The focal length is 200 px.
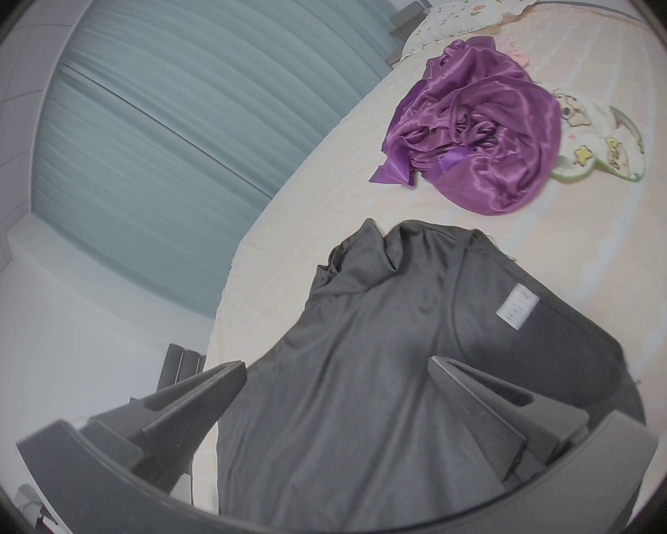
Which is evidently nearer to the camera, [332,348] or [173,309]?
[332,348]

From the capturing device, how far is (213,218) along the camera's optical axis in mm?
1454

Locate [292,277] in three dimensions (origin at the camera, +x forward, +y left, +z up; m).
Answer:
(0.426, 0.088, -0.022)

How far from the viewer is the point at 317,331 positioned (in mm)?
270

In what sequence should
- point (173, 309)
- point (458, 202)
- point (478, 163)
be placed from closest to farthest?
point (478, 163) → point (458, 202) → point (173, 309)

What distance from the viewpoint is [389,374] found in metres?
0.173

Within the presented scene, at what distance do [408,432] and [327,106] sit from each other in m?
1.578

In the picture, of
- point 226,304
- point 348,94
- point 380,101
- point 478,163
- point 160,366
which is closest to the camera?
point 478,163

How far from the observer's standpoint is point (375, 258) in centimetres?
24.5

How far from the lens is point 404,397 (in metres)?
0.151

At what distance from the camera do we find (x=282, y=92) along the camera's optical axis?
1.018 metres

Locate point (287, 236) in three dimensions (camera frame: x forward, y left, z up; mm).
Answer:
(588, 138, 90)

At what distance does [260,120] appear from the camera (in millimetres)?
1102

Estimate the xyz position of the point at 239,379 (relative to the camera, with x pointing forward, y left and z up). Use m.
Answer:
(0.082, 0.045, -0.054)

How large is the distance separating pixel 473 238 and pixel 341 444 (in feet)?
0.796

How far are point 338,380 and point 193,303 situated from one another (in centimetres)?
238.2

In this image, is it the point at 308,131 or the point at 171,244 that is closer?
the point at 308,131

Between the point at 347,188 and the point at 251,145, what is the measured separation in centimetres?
116.2

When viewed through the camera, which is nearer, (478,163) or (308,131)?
(478,163)

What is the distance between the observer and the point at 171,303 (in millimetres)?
1849

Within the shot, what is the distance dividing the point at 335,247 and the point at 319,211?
8.06 inches

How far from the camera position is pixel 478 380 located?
63mm

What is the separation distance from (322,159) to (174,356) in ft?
7.045
